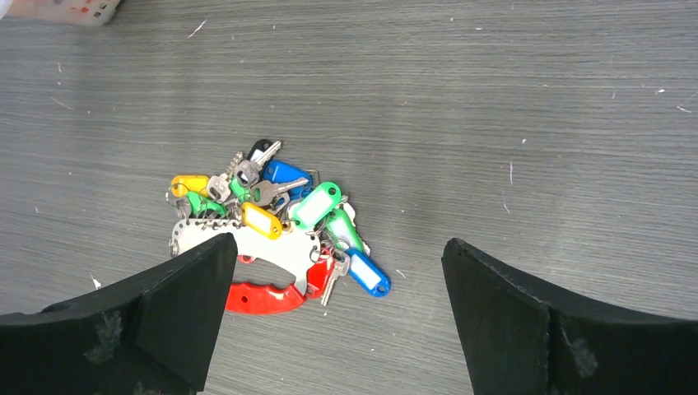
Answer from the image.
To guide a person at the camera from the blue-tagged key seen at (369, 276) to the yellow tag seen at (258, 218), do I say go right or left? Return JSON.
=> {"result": "left"}
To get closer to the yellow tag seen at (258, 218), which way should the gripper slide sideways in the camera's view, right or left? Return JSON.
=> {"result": "left"}
